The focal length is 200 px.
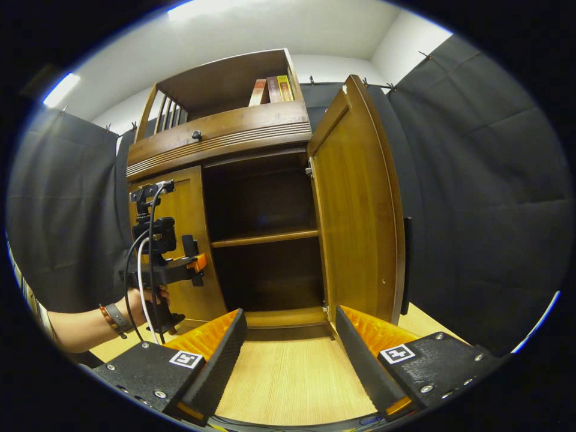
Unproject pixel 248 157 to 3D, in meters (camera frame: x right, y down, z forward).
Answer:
(-0.098, -0.166, 0.451)

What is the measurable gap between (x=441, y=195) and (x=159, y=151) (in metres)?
1.256

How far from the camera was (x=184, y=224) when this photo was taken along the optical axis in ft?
1.477

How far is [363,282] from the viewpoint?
0.222 meters

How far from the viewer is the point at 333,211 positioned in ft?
1.070

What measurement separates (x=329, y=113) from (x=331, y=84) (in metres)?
1.123

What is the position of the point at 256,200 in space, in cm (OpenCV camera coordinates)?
(-13.5, -7.5, 81.4)

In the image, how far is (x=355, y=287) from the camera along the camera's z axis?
250 mm

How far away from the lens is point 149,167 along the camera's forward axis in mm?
433

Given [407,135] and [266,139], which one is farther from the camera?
[407,135]

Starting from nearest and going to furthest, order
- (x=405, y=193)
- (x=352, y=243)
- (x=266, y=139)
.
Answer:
(x=352, y=243), (x=266, y=139), (x=405, y=193)

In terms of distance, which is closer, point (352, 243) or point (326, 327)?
point (352, 243)

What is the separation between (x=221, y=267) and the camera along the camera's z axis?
1.631 ft

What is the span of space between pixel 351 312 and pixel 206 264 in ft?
1.366

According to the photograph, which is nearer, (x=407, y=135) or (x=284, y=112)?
(x=284, y=112)

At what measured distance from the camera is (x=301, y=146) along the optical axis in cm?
43.7

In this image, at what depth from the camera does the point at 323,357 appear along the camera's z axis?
0.358 meters

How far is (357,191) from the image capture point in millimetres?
219

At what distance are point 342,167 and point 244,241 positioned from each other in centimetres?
30.2

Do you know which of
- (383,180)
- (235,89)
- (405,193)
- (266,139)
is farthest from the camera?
(405,193)

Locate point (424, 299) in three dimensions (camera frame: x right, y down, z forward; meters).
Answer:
(0.847, 0.570, 0.851)

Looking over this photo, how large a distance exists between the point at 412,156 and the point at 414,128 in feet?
0.695

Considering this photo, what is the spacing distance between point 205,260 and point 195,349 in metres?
0.399
